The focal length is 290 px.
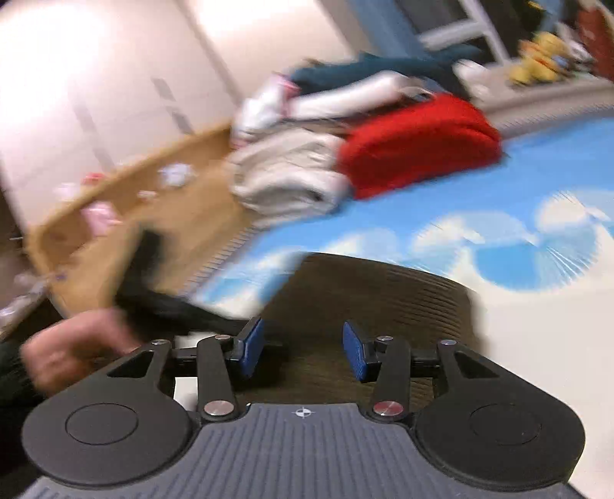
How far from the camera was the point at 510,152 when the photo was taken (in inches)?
30.16

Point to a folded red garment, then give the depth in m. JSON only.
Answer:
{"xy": [417, 144], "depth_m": 0.854}

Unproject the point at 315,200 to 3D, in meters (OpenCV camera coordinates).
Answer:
(0.046, -0.243, 1.185)

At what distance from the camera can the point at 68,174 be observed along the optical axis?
3.430 feet

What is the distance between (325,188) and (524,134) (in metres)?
0.885

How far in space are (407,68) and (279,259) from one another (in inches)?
35.67

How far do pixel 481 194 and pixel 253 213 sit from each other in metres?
1.106

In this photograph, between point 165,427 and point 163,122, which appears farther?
point 163,122

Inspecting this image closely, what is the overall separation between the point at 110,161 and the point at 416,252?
1513 millimetres

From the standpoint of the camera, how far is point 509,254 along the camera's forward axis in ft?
1.429

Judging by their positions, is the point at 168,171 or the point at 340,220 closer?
the point at 340,220

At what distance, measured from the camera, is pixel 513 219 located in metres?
0.505

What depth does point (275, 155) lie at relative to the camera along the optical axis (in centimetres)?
124.1

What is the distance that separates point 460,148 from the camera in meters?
0.795

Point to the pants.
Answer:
(367, 292)

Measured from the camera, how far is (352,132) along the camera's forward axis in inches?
42.24

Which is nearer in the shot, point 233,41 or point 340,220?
point 340,220

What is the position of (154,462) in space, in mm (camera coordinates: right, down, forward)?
(-27, 37, 37)

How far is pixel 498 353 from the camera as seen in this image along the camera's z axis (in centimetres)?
30.4
